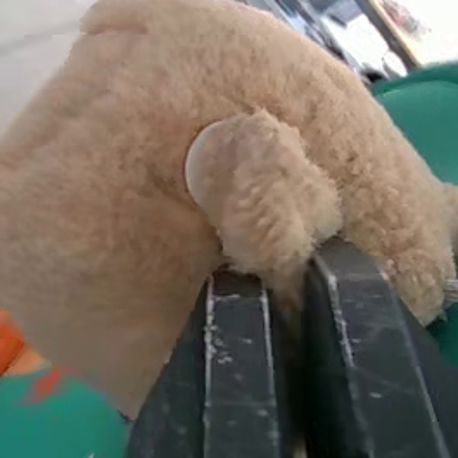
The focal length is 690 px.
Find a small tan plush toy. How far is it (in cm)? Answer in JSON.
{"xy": [182, 184], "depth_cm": 10.1}
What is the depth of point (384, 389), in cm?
6.3
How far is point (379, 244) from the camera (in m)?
0.098
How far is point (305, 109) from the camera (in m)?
0.103
